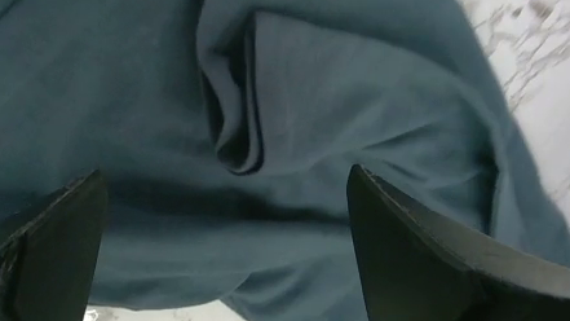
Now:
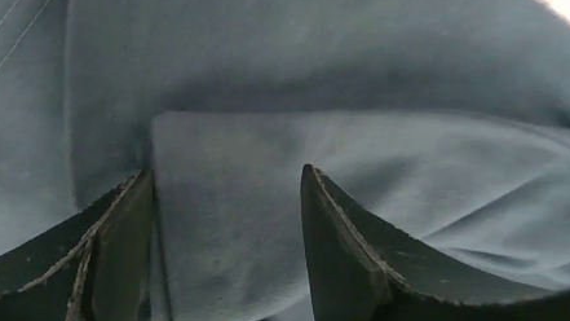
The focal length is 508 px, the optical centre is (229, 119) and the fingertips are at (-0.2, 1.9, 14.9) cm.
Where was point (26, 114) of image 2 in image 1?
out of view
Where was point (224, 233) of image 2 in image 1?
[286, 106]
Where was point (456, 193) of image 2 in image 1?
[400, 116]
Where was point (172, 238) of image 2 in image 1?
[263, 101]
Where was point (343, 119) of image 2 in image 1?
[359, 42]
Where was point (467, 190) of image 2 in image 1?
[406, 115]
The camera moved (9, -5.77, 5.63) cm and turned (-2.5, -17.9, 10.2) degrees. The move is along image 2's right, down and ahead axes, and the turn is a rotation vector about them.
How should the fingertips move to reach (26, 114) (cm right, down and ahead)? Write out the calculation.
Same point in image 1: out of view, so can't triangulate
Depth by eye: about 14.4 cm
Right of the camera = (x - centre x) * depth / focal length = (26 - 229) * 14.4 / 508 = -5.8 cm
Down from the camera = (y - centre y) * depth / focal length = (114 - 119) * 14.4 / 508 = -0.1 cm
Offset = (right, down, depth) - fingertips = (-5.8, -0.1, 14.4) - (-0.2, 1.9, 14.9) = (-5.6, -2.0, -0.5) cm
Between the fingers? no
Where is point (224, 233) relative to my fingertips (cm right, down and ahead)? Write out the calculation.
Same point in image 1: (286, 106)
Lens distortion: small
Corrected for the turn = (286, 106) rotated by (2.5, 17.9, -10.2) degrees = (452, 56)
Parallax in x = 452 - 224 = 228 px
Pixels from centre = 452 - 229 = 223 px
Depth = (focal length * move right - pixels from centre * move ahead) / parallax = (508 * 9 - 223 * 5.63) / 228 = (4572 - 1255.49) / 228 = 3316.51 / 228 = 14.5 cm
Right of the camera = (x - centre x) * depth / focal length = (224 - 229) * 14.5 / 508 = -0.1 cm
Down from the camera = (y - centre y) * depth / focal length = (233 - 119) * 14.5 / 508 = 3.3 cm
Offset = (right, down, depth) - fingertips = (-0.1, 3.3, 14.5) - (-0.2, 1.9, 14.9) = (0.1, 1.4, -0.4) cm
Between the fingers? yes
